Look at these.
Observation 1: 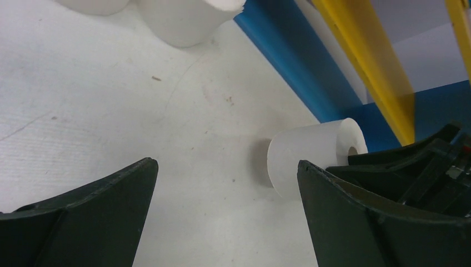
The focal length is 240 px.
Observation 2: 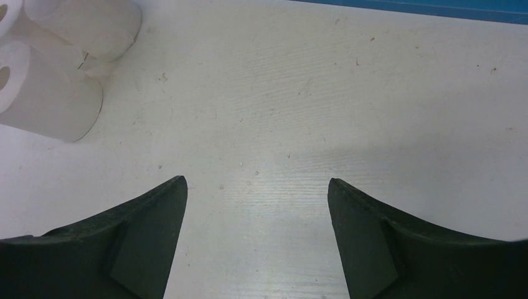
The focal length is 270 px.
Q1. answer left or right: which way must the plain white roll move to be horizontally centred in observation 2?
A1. right

